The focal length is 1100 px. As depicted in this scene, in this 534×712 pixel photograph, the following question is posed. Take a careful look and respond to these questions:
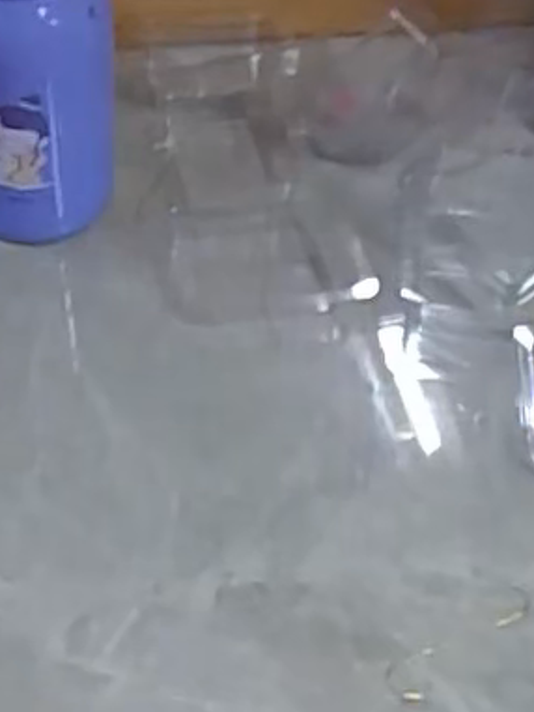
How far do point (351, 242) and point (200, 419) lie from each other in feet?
0.437

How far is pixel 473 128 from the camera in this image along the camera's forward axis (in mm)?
570

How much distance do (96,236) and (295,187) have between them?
0.338ft

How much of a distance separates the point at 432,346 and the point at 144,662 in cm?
18.3

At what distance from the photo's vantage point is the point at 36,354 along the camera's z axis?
1.520 ft

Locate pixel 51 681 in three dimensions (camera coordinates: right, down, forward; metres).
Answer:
(-0.072, 0.108, 0.369)

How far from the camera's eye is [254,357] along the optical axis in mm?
467

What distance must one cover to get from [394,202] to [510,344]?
3.92 inches

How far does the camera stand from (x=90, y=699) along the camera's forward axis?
14.40 inches

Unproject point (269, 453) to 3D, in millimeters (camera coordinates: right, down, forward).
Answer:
(0, 38, 436)

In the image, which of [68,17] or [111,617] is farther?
[68,17]

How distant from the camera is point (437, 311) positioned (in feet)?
1.597

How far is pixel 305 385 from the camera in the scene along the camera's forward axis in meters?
0.457

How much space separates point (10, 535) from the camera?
1.318 ft

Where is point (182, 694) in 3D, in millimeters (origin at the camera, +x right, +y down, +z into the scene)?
(-29, 110, 368)

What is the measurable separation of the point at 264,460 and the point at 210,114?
0.227 metres

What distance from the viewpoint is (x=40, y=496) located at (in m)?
0.414

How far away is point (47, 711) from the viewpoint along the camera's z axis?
1.185 ft

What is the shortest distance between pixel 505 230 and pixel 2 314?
0.764ft
